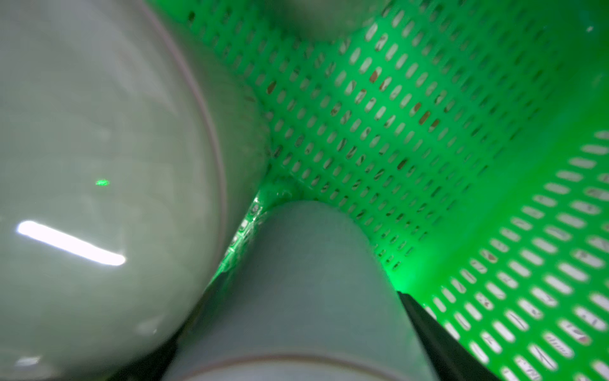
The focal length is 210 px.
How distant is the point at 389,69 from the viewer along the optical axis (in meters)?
0.11

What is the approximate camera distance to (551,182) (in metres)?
0.11

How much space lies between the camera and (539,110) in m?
0.12

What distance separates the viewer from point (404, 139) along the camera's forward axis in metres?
0.12

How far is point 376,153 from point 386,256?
0.206 feet

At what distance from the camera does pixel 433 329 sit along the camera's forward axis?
0.07 metres

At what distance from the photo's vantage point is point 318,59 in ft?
0.35

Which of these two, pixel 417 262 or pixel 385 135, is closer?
pixel 385 135

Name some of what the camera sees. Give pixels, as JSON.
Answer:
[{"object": "grey canister", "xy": [297, 280]}]

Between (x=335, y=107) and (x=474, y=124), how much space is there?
77mm

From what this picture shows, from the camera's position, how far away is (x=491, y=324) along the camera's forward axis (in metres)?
0.10

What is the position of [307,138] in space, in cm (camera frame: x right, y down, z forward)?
(0.3, -2.4, 11.7)

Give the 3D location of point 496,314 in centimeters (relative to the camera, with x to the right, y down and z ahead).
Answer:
(9.4, 5.7, 10.2)

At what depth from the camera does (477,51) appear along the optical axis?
107mm

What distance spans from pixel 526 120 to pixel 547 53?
0.03 metres

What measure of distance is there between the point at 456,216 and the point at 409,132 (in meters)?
0.06

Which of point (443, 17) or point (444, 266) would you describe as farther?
point (444, 266)
